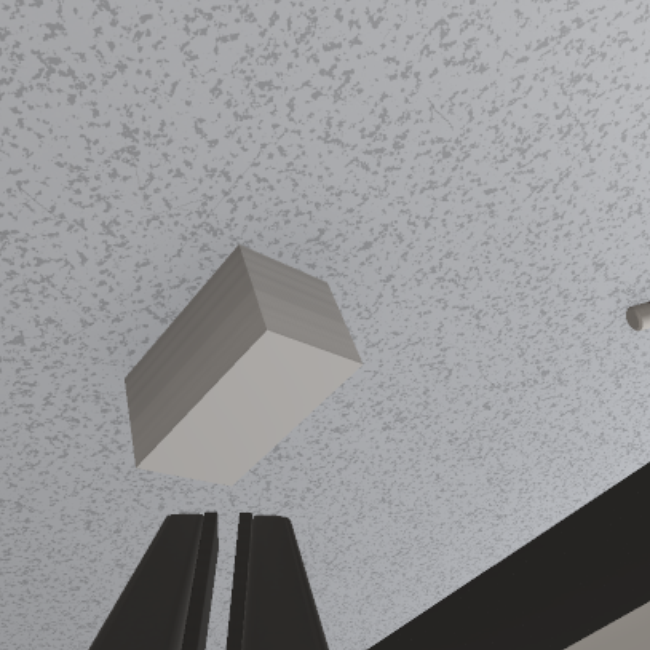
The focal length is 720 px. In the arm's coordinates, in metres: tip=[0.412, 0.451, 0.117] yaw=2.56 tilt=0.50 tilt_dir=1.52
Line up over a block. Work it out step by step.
Block: pixel (237, 369)
Spot straight below the gripper: (152, 180)
Error right in the image ≈ 0.015 m
Error up in the image ≈ -0.045 m
Image right, in the arm's axes = (cos(yaw), sin(yaw)) = (cos(2.56), sin(2.56)) = (-0.836, 0.549)
Image up, in the arm's axes = (-sin(yaw), cos(yaw)) = (-0.549, -0.836)
Move = error right × image right + error up × image up = 0.015 × (-0.836, 0.549) + (-0.045) × (-0.549, -0.836) = (0.012, 0.046) m
New position = tip + move = (0.412, 0.451) + (0.012, 0.046) = (0.424, 0.497) m
Length of the move = √(0.012² + 0.046²) = 0.048 m
Already lined up (within 0.02 m)? 0.048 ≥ 0.02, so no
